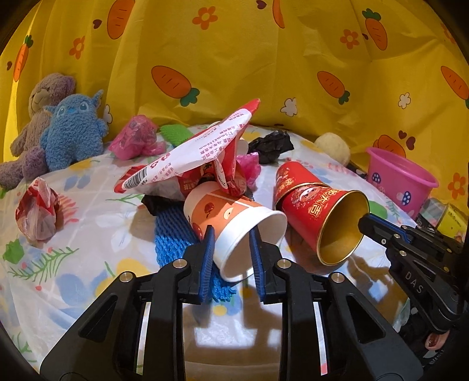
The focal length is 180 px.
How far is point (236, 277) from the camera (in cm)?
13.9
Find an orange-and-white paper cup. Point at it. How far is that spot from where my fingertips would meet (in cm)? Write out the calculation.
Where the fingertips would meet: pixel (231, 233), depth ~ 13.1 cm
Orange-and-white paper cup: pixel (207, 205), depth ~ 14.0 cm
Forward = object depth - fingertip depth = 14.0 - 13.1 = 0.9 cm
Right of the fingertips ~ -1.9 cm
Down from the fingertips ~ -2.0 cm
Straight-line distance = sqrt(forward**2 + right**2 + down**2) = sqrt(0.9**2 + (-1.9)**2 + (-2.0)**2) = 2.9 cm
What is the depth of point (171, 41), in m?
0.361
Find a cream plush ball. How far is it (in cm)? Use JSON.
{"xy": [331, 143], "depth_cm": 50.8}
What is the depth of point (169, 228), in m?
0.175
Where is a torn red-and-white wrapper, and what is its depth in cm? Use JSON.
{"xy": [207, 155], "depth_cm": 10.5}
